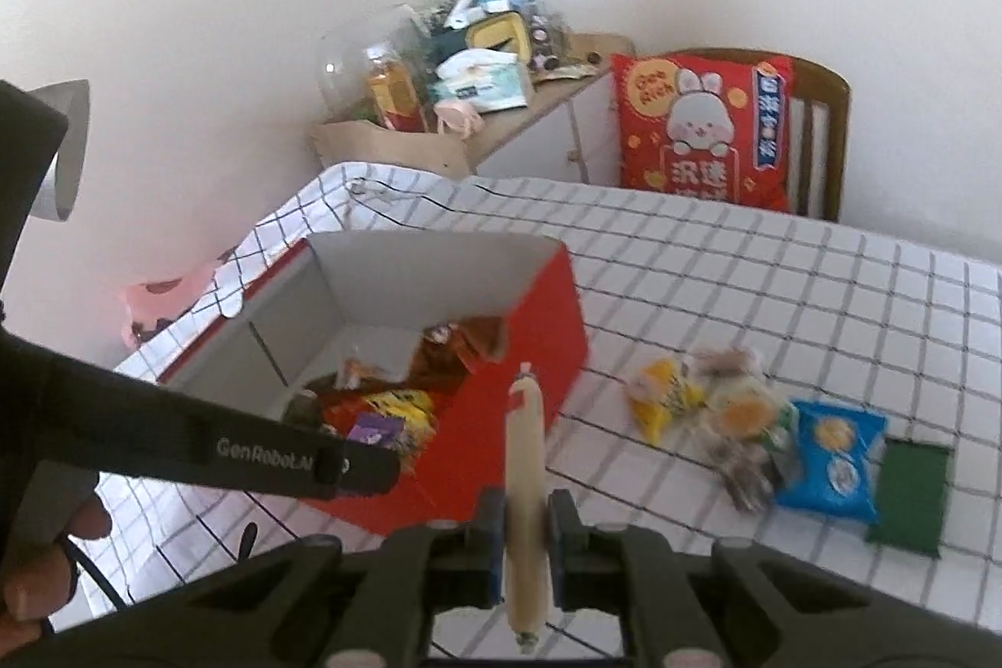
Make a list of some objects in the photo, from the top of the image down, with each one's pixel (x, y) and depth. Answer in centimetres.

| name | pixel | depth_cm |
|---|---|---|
| tissue packet | [491, 80] | 85.1 |
| wooden chair | [820, 97] | 86.3 |
| red snack bag | [691, 126] | 97.1 |
| red cardboard box | [333, 297] | 54.7 |
| yellow snack packet | [663, 391] | 36.7 |
| yellow snack packet | [422, 399] | 39.1 |
| blue snack packet | [834, 442] | 30.2 |
| dark green packet | [911, 497] | 28.6 |

